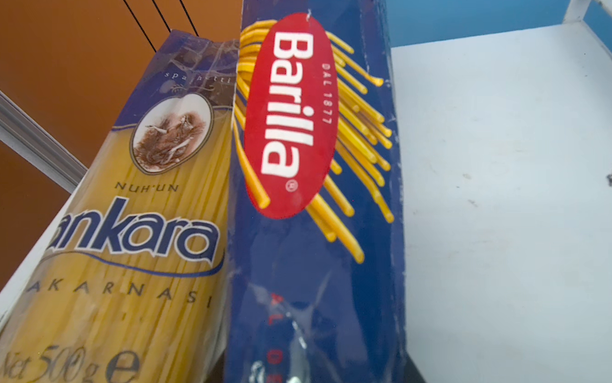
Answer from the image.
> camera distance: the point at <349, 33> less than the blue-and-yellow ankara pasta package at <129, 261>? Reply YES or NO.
YES
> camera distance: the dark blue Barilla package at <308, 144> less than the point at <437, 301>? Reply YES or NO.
YES
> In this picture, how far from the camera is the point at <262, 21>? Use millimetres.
Estimated at 104 mm.
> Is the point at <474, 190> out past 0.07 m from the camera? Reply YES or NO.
YES
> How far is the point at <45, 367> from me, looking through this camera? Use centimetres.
The camera is 10.4 cm from the point at <45, 367>.
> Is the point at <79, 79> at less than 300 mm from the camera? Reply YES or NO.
NO
